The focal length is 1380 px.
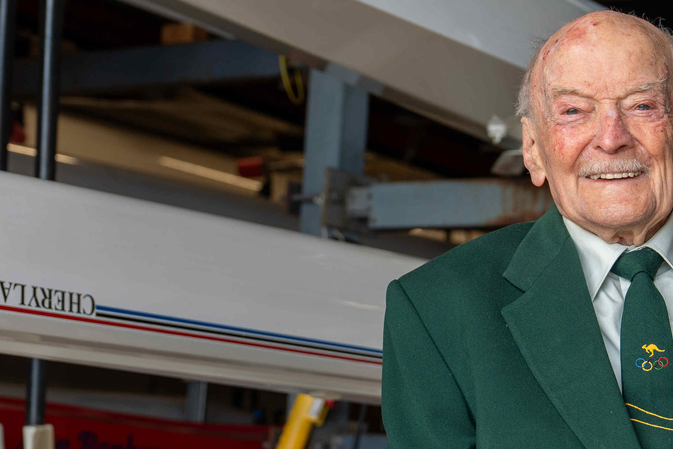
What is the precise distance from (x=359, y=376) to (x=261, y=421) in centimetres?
275

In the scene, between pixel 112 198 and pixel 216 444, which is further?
pixel 216 444

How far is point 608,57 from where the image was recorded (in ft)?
4.92

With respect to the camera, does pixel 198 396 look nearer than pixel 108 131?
Yes

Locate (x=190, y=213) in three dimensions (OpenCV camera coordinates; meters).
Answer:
(-0.27, -0.02, 2.63)

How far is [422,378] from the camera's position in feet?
4.80

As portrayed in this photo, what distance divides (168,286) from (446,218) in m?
0.85

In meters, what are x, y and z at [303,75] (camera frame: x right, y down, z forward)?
(-0.11, -0.49, 4.59)

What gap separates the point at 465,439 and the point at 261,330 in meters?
1.25

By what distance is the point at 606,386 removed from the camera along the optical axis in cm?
140

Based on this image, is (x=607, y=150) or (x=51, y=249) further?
(x=51, y=249)

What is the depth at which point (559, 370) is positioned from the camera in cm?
142

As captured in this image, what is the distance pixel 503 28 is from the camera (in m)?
2.87

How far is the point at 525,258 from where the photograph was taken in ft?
5.02

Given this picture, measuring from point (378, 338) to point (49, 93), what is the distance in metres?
0.88

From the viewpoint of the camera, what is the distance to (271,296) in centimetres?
270

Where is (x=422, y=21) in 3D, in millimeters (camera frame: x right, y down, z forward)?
(169, -398, 2733)

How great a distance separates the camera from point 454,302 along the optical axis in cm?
149

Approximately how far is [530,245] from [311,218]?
1782mm

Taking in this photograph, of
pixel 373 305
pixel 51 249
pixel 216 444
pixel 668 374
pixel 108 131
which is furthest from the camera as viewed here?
pixel 108 131

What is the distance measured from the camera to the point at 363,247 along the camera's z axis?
3011mm

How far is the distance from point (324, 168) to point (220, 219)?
0.67 meters

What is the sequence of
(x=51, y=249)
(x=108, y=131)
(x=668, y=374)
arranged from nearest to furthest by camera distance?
(x=668, y=374) → (x=51, y=249) → (x=108, y=131)
